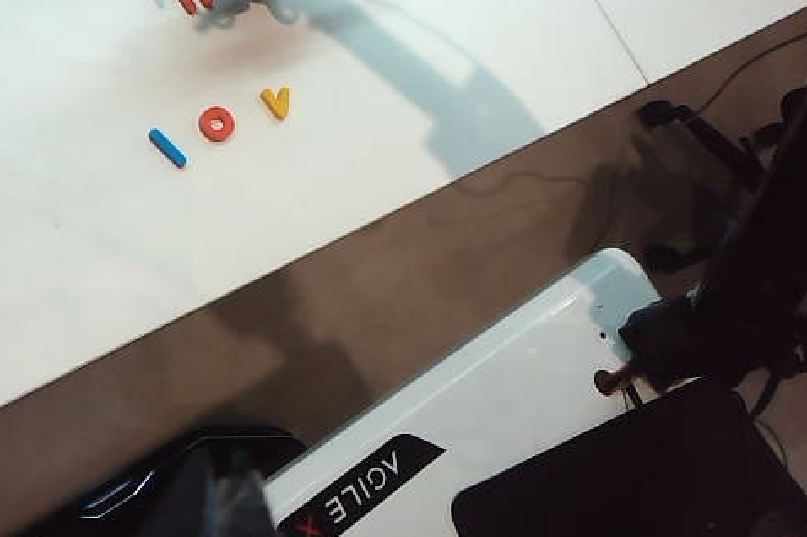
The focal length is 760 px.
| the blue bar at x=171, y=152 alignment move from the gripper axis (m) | left by 0.077, down by 0.159 |
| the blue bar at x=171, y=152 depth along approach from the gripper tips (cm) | 39.2 |
